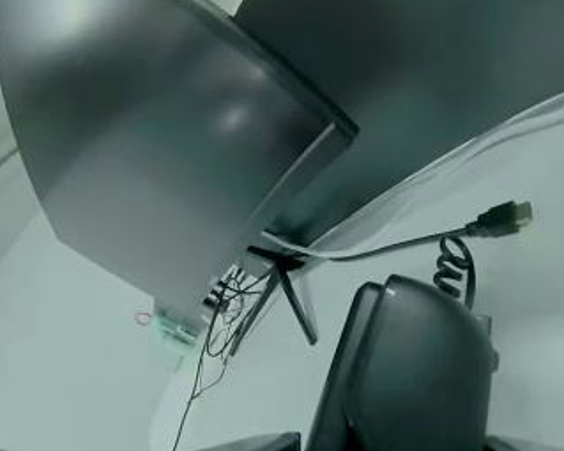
| viewer distance to pixel (269, 250) | 52.7 centimeters |
| proximity winner pixel (497, 191) vs pixel (202, 160) | pixel (497, 191) |
| which farther pixel (375, 149) or pixel (152, 257) | pixel (152, 257) |
| foreground pick, pixel (271, 278) vs pixel (368, 152) | pixel (368, 152) |
